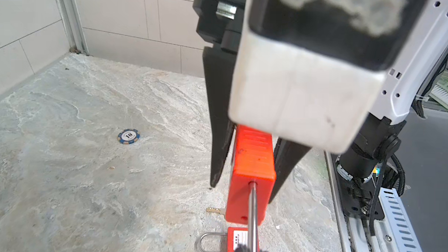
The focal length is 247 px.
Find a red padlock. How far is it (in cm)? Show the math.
Location: (251, 174)
Edge pixels: (232, 173), (276, 179)
Span in the image = √((276 − 232)² + (179 − 173)²) = 44 px
Real span ≈ 2.0 cm
Distance = focal length × real span / span in the image = 247 × 2.0 / 44 = 11.2 cm
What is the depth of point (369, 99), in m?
0.061
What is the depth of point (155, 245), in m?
0.357
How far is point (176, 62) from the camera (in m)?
0.772
